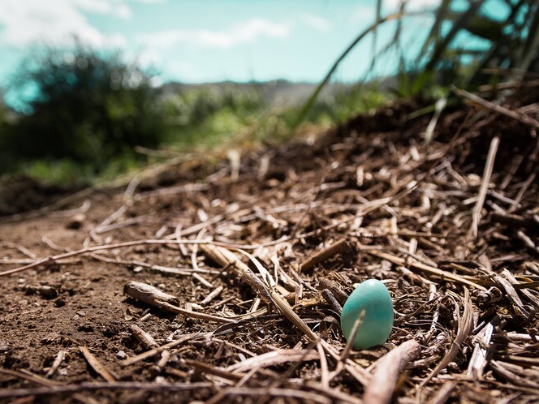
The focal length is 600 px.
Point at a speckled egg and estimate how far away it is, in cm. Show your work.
Pixel: (372, 316)
Endpoints: (364, 348), (372, 279)
Apparent size = √((372 - 364)² + (348 - 279)²) = 69 px
Real size ≈ 2.7 cm
Distance = focal length × real size / apparent size = 600 × 2.7 / 69 = 23.5 cm
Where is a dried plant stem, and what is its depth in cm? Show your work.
Pixel: (483, 188)
Endpoints: (471, 238), (496, 137)
Apparent size = √((496 - 471)² + (238 - 137)²) = 104 px
Real size ≈ 5.9 cm
Distance = focal length × real size / apparent size = 600 × 5.9 / 104 = 34.0 cm
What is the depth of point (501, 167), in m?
0.372
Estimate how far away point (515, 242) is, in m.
0.309
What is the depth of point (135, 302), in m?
0.274
